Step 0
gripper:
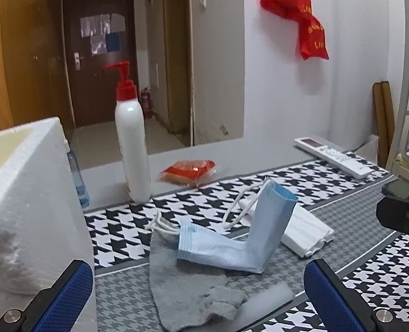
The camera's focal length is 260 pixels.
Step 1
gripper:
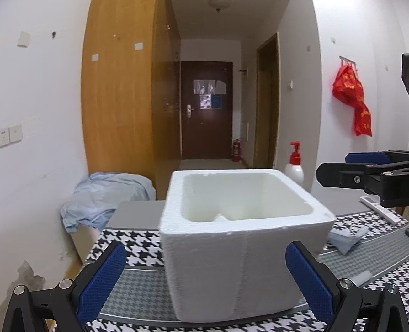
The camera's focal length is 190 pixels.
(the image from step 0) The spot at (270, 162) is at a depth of 48.3 cm.
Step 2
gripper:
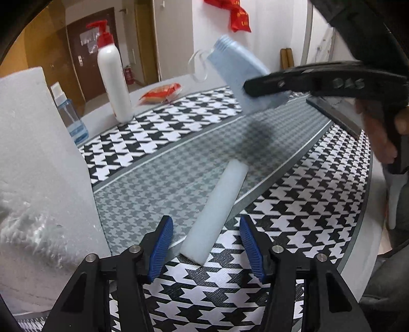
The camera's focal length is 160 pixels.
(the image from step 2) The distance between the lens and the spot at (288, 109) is 26.9 cm.
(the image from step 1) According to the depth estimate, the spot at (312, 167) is 143.2 cm from the camera.
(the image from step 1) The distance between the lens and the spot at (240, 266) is 16.3 cm.
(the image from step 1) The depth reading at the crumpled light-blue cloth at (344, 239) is 30.2 cm.
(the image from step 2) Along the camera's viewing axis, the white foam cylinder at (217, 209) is 13.5 cm out.
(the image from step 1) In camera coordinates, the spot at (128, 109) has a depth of 130.6 cm.
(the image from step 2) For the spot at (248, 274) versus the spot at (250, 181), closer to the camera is the spot at (248, 274).
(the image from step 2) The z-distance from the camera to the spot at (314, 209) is 13.7 cm.
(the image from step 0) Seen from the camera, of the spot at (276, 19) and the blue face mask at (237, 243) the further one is the spot at (276, 19).
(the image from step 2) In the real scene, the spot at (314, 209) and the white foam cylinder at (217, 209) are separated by 10.7 cm, point to point.
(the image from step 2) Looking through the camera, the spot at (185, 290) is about 9.9 cm away.
